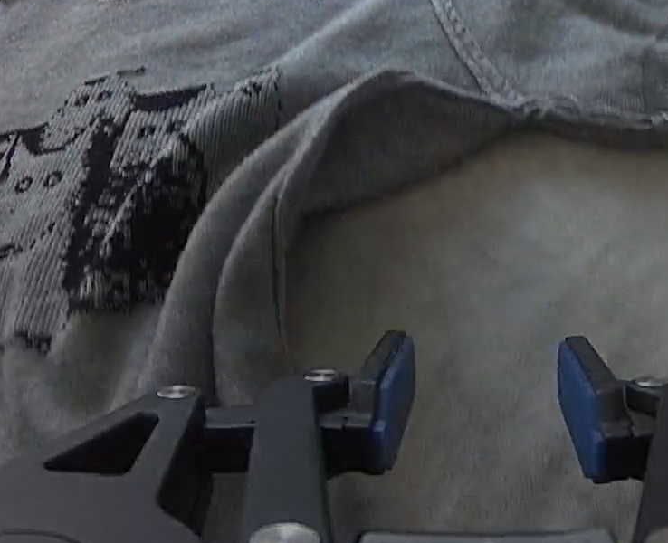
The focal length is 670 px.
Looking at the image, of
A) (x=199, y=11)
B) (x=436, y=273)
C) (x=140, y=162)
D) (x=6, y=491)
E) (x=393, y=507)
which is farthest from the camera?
(x=199, y=11)

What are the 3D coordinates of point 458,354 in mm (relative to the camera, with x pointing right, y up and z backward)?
(37, -25, -201)

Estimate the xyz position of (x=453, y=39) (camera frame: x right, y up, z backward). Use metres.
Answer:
(0.050, 0.102, -0.279)

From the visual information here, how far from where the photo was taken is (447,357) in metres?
0.20

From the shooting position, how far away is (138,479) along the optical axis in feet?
0.24

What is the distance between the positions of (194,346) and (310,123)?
83mm

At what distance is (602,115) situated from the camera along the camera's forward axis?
22.6cm

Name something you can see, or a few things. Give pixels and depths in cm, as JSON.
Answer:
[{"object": "sweater", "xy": [315, 19], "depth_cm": 32.5}]

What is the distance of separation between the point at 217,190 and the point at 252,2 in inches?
5.85

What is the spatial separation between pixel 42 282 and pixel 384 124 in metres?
0.16

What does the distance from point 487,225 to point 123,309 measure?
13.7 centimetres

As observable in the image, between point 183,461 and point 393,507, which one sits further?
point 393,507

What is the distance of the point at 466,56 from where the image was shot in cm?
27.1

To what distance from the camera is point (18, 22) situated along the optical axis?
437mm

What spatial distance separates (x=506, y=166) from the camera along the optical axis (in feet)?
0.77

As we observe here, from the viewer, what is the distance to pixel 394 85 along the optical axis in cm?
23.0

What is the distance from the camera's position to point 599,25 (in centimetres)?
25.8
